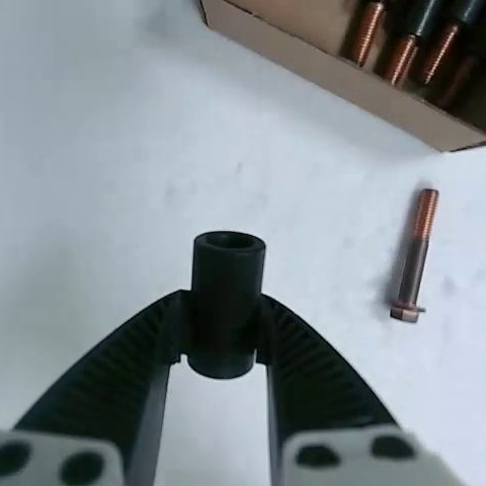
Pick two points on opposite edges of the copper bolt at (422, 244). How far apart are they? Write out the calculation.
Physical size ≈ 7.3 cm
Edges: (405, 321), (435, 189)
Apparent size = √((435 - 405)² + (321 - 189)²) = 135 px
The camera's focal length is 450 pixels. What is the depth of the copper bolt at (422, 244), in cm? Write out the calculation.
Depth = focal length · physical size / apparent size = 450 · 7.3 / 135 = 24.3 cm
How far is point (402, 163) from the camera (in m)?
0.250
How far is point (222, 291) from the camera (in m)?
0.124
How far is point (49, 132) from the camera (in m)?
0.254
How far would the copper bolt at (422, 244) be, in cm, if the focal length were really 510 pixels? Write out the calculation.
Depth = focal length · physical size / apparent size = 510 · 7.3 / 135 = 27.6 cm
